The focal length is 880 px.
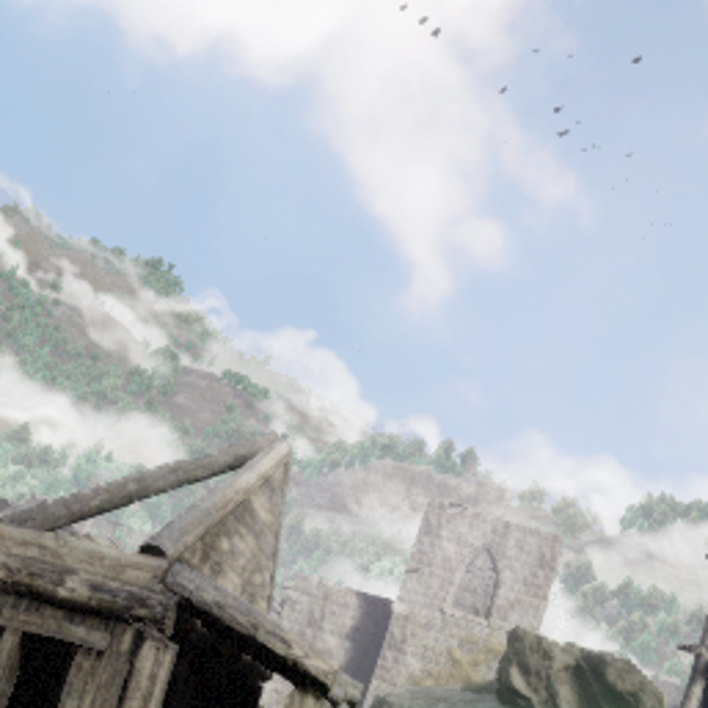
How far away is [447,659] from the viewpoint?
3460 centimetres

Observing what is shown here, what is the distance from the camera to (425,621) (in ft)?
116

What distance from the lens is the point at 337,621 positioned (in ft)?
122

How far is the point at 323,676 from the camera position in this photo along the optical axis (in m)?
10.3

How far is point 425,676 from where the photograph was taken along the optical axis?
34.3m

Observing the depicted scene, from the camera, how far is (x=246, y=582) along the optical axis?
15892mm

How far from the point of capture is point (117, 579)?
10.9 meters

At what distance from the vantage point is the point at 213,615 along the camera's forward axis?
10.7m
